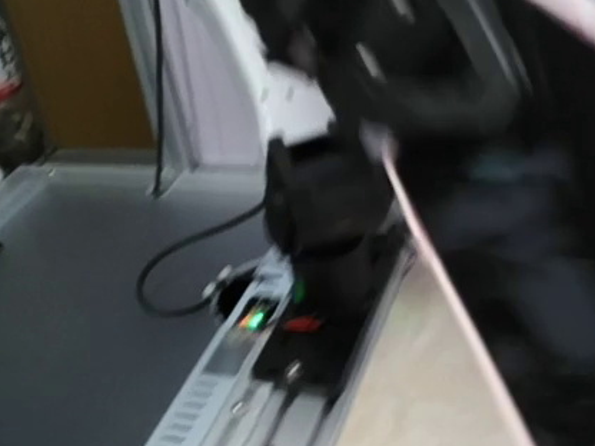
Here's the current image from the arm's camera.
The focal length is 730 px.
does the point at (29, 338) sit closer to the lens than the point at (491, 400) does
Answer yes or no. No
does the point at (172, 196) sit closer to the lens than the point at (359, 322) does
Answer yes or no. No
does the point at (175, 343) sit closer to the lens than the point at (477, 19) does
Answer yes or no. No
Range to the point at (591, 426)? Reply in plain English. Along the camera's viewing axis, the point at (591, 426) is 4.7in out.
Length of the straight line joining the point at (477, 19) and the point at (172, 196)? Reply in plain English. Between the point at (477, 19) and the point at (172, 196), the distance is 24.7in.
